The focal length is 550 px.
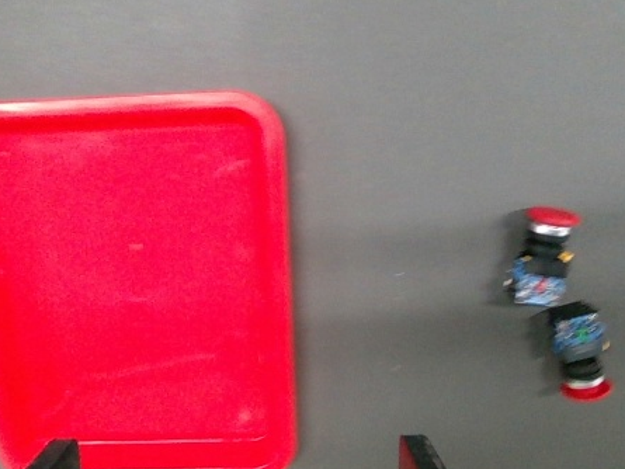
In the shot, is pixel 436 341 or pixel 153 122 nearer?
pixel 153 122

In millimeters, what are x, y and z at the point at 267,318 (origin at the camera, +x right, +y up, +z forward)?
(-38, -71, 454)

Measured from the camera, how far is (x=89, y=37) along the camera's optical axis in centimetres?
40.9

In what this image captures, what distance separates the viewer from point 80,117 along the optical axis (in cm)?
40.9

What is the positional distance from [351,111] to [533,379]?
284 mm

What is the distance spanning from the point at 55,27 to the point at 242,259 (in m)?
0.227

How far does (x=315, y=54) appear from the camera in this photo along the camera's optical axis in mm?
420

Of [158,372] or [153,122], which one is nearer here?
[153,122]

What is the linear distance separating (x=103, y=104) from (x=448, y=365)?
0.358 meters

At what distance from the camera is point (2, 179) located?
42.6 centimetres

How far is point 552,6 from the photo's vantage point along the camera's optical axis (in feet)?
1.378

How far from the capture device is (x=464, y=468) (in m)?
0.505

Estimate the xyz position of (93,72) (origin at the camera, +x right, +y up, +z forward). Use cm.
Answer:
(-16.8, 12.4, 41.4)

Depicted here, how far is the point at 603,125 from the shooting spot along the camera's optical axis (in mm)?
441

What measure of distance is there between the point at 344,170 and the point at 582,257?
0.212 m

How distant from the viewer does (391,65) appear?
42.4cm

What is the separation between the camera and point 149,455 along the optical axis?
476 millimetres

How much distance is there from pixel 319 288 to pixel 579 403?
260 millimetres

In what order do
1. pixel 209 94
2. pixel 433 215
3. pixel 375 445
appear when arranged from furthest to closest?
pixel 375 445
pixel 433 215
pixel 209 94

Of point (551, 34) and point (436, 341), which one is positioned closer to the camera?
point (551, 34)

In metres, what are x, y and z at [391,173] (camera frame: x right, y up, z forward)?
(0.062, 0.048, 0.442)

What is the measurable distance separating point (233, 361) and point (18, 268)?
199 mm

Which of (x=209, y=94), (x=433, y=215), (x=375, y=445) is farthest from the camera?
(x=375, y=445)
